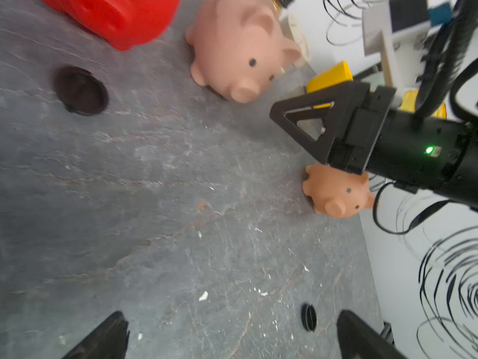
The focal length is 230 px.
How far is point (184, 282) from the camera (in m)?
0.206
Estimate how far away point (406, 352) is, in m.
0.631
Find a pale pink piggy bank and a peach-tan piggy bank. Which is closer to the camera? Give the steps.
Pale pink piggy bank: pixel (243, 50), depth ≈ 22.8 cm
Peach-tan piggy bank: pixel (340, 194), depth ≈ 38.3 cm
Comparison: 22.8 < 38.3
Closer to the camera: pale pink piggy bank
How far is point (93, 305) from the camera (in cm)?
15.2
